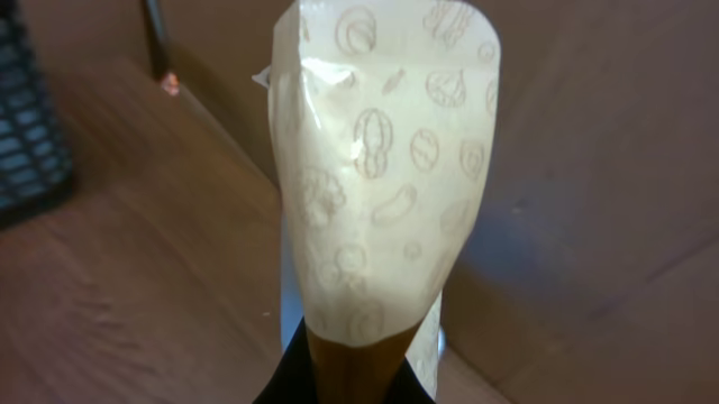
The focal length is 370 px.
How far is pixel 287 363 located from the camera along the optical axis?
0.222 ft

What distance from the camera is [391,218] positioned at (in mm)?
64

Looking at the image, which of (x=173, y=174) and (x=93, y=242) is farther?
(x=173, y=174)

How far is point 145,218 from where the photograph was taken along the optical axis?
489 mm

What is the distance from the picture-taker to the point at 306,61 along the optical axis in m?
0.062

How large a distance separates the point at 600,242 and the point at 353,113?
292 mm

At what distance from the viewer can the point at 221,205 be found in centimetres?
52.9

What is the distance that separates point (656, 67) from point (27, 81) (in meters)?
0.529

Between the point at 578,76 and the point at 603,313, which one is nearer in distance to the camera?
the point at 578,76

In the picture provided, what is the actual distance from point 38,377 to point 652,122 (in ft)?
1.793

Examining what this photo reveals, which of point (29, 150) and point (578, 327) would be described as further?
point (29, 150)

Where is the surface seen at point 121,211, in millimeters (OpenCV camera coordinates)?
(-318, 16, 490)

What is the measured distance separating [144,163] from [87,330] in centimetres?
26.7

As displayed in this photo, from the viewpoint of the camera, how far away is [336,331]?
63mm

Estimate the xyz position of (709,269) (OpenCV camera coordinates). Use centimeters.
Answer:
(23.2, 4.6, 23.8)

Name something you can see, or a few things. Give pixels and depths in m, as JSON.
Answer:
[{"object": "printed pouch", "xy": [382, 168], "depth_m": 0.064}]

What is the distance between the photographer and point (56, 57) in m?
0.693

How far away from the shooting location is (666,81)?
21.2 cm
